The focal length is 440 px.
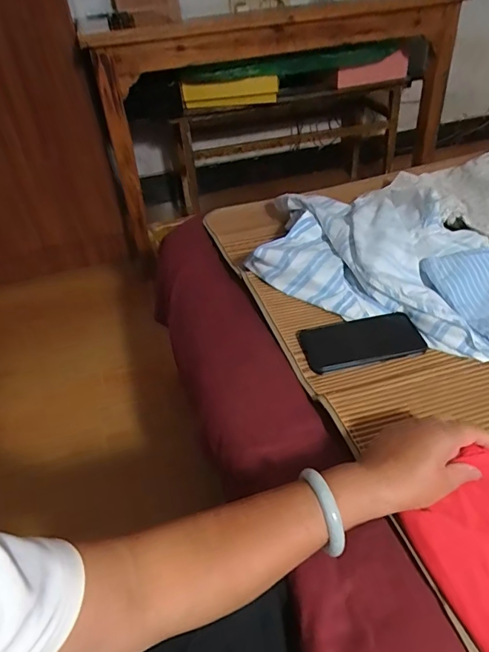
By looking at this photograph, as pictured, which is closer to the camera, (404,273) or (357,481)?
(357,481)

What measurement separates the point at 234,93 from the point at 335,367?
1.32m

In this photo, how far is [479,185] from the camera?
0.90 meters

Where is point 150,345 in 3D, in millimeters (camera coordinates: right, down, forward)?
(-283, 59, 1343)

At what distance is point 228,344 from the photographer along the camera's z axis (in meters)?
0.69

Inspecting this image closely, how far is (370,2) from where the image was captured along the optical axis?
4.253 ft

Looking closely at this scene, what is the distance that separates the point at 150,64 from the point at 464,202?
3.254ft

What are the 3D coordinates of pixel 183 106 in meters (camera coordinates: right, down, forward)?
(-0.207, -0.745, 1.508)

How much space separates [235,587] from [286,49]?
1456 mm

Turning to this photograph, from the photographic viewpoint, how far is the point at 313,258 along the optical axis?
70.1 centimetres

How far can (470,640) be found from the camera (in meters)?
0.35

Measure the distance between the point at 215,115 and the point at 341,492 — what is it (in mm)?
1629

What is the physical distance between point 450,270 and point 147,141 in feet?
6.11

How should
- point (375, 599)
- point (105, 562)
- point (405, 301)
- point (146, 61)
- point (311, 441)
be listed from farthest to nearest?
point (146, 61)
point (405, 301)
point (311, 441)
point (375, 599)
point (105, 562)

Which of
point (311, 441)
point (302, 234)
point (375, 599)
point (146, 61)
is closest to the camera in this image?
point (375, 599)

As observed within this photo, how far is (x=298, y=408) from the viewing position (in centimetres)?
55.7

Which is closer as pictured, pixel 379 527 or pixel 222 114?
pixel 379 527

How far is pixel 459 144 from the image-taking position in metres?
2.37

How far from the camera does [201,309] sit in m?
0.77

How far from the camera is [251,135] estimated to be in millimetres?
2263

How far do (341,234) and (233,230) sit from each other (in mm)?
249

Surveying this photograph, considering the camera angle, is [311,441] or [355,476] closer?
[355,476]

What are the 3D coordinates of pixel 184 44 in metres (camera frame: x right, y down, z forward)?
(-0.174, -0.810, 1.279)
